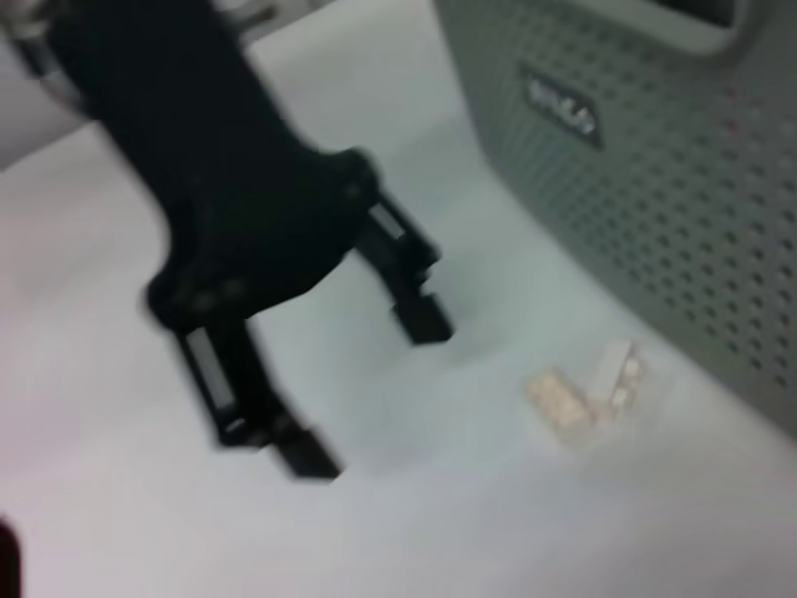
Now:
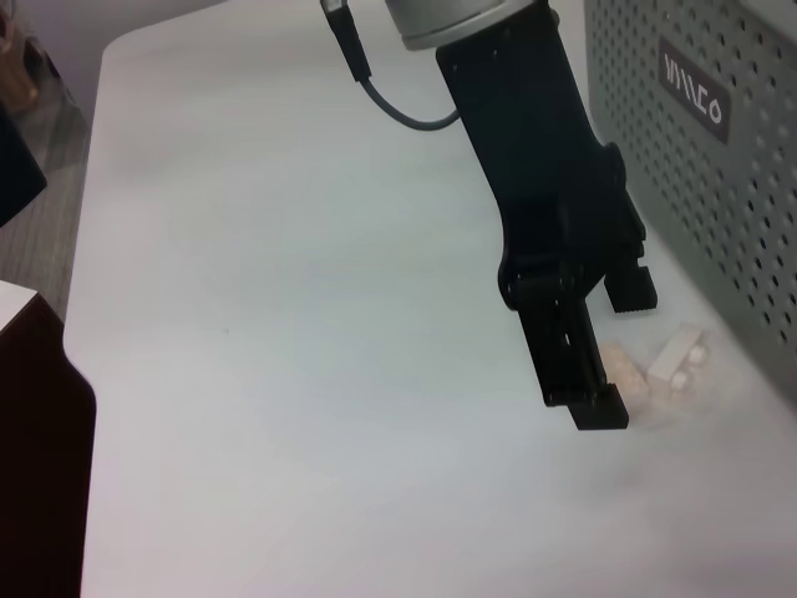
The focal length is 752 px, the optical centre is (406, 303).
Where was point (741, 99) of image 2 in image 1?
[606, 102]
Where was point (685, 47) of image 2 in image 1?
[540, 65]
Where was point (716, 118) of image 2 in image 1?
[588, 127]
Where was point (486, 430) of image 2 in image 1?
[436, 495]
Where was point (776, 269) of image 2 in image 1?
[684, 265]
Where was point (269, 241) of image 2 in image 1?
hidden
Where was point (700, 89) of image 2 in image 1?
[568, 101]
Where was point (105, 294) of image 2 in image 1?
[15, 438]
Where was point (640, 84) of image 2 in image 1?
[512, 111]
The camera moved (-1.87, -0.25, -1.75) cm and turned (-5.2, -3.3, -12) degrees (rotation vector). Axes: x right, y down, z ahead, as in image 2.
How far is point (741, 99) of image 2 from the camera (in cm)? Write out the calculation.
Match in image 1: (606, 102)
Lens distortion: small
Corrected for the turn = (606, 102) rotated by (5.2, 3.3, 12) degrees = (706, 76)
Parallax in x = 706 - 741 = -35 px
Pixels from centre = 706 - 406 = 300 px
Depth = (focal length * move right - pixels from centre * move ahead) / parallax = (752 * (-1.87) - 300 * (-1.75)) / (-35) = (-1406.24 - (-525)) / (-35) = -881.24 / (-35) = 25.2 cm
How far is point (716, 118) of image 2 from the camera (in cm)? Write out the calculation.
Match in image 1: (588, 127)
Lens distortion: small
Corrected for the turn = (588, 127) rotated by (5.2, 3.3, 12) degrees = (681, 99)
Parallax in x = 681 - 716 = -35 px
Pixels from centre = 681 - 406 = 275 px
Depth = (focal length * move right - pixels from centre * move ahead) / parallax = (752 * (-1.87) - 275 * (-1.75)) / (-35) = (-1406.24 - (-481.25)) / (-35) = -924.99 / (-35) = 26.4 cm
